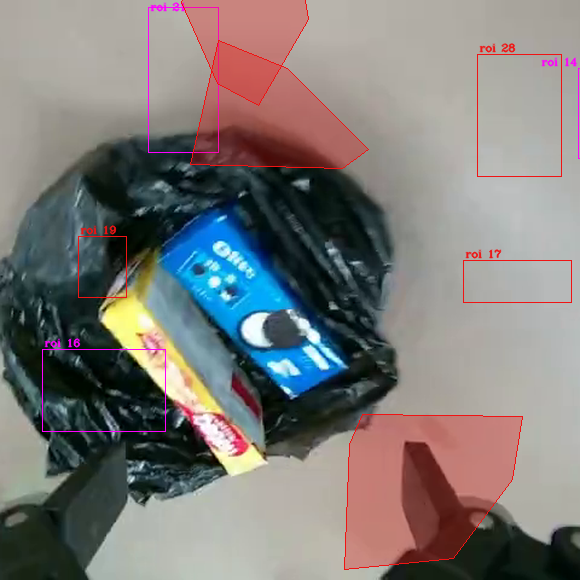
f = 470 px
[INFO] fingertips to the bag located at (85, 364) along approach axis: 29.4cm
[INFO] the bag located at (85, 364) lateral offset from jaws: left: 20.0cm
